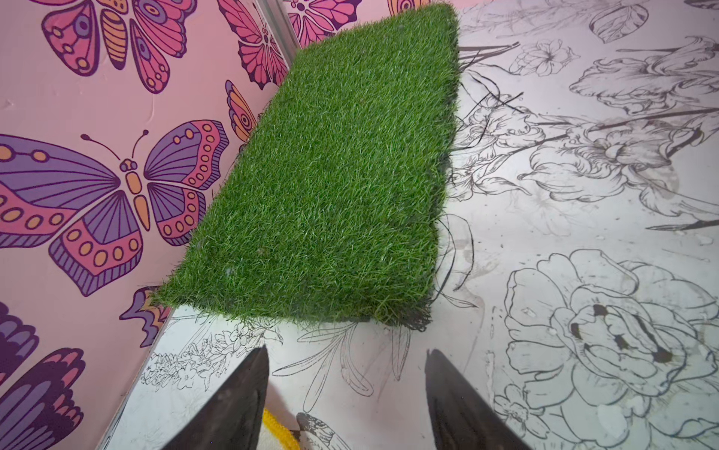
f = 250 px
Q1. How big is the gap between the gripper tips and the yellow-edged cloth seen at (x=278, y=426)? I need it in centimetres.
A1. 12.0

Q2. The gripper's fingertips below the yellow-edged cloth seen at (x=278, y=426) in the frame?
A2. no

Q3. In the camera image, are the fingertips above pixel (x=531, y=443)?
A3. yes

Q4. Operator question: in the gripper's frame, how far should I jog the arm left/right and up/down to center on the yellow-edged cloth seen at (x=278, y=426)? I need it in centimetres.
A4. left by 4.7 / down by 10.6

